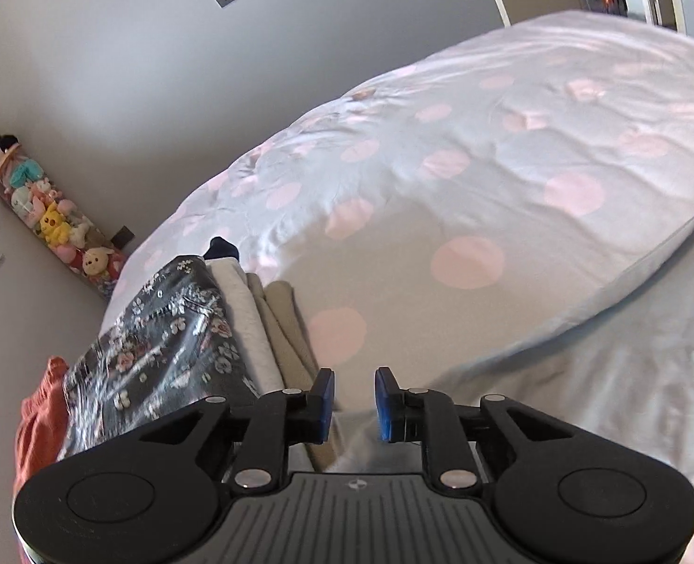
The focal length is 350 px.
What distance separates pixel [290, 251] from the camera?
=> Pixel [290, 251] appears at a camera distance of 47.1 cm.
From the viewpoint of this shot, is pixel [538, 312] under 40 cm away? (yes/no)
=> Yes.
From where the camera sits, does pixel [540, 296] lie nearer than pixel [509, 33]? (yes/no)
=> Yes.
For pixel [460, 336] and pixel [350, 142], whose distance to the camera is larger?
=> Looking at pixel [460, 336] and pixel [350, 142], the one further back is pixel [350, 142].
